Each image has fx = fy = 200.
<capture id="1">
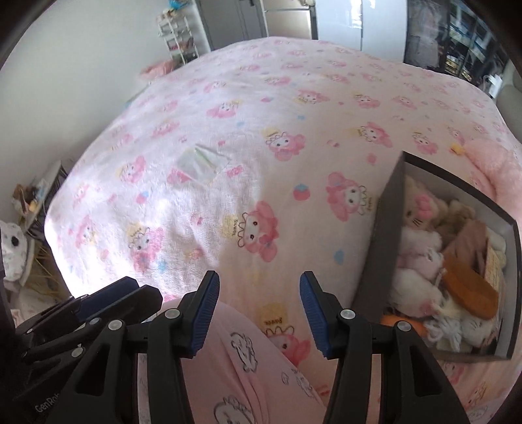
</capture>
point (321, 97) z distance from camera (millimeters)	451
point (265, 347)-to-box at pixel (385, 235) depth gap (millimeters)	38
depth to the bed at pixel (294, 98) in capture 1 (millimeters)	459
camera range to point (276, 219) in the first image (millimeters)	301
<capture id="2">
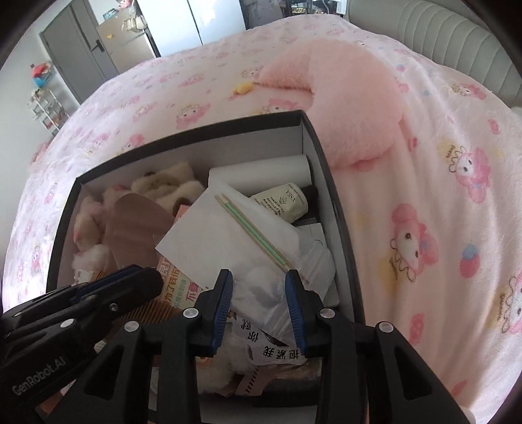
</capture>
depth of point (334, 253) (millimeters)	136
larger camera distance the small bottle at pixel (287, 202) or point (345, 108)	point (345, 108)
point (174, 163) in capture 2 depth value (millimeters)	196
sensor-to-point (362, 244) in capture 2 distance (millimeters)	188
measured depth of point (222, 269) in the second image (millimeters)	117
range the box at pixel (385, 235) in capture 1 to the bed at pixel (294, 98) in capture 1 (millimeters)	434
